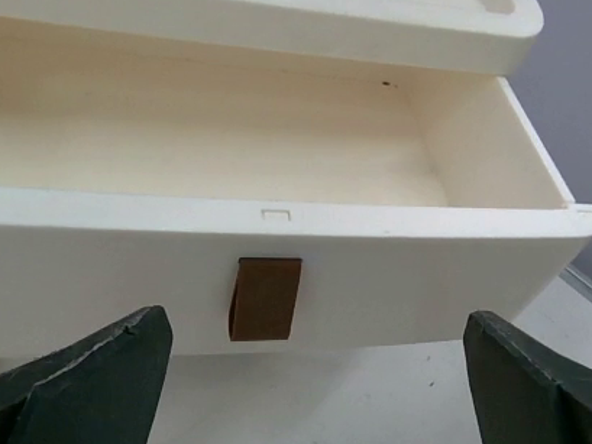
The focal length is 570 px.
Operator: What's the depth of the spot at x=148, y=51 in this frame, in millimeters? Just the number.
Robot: 307
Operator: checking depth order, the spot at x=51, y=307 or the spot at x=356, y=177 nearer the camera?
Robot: spot at x=51, y=307
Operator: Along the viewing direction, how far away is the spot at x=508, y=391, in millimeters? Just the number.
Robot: 109
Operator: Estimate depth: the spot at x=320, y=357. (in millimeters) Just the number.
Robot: 404
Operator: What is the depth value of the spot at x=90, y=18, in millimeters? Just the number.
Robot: 208
